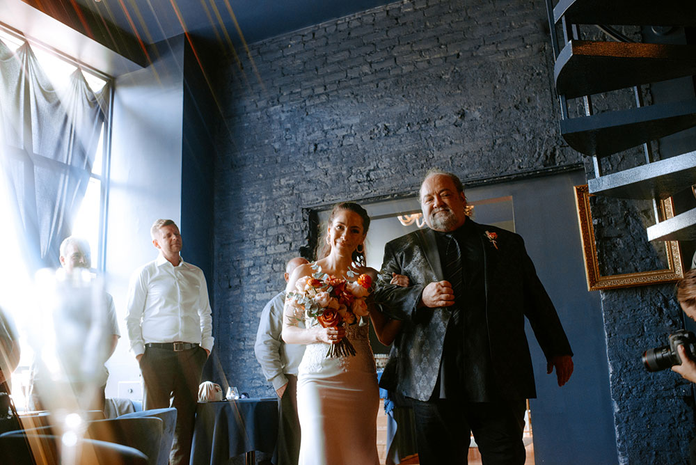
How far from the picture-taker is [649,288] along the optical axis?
433 cm

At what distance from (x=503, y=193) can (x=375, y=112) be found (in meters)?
1.43

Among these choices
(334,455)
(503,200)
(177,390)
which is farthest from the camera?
(503,200)

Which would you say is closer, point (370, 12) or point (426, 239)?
point (426, 239)

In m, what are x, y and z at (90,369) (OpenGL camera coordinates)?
(-1.76, -0.94, -4.03)

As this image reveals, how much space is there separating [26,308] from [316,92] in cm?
330

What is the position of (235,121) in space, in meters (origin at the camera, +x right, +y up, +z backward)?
(-1.20, 1.18, -6.30)

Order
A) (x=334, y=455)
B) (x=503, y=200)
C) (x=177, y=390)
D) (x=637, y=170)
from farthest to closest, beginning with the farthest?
(x=503, y=200)
(x=177, y=390)
(x=637, y=170)
(x=334, y=455)

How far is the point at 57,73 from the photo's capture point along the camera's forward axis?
5914mm

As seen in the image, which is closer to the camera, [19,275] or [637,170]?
[637,170]

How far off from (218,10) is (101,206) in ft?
7.67

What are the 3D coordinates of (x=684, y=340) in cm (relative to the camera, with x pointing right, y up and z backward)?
(150, -48, -262)

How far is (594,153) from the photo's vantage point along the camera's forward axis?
11.4 feet

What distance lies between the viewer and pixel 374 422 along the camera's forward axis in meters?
2.61

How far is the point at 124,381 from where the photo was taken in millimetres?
5723

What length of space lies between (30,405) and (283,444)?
5.68ft

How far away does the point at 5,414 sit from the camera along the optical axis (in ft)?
6.74

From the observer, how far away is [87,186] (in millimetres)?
5926

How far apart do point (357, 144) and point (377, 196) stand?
22.2 inches

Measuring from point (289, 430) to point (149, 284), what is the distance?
1555 mm

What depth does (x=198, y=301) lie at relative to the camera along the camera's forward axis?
15.2ft

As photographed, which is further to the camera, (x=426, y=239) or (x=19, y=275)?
(x=19, y=275)

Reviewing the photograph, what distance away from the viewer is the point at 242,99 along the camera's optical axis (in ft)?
20.7
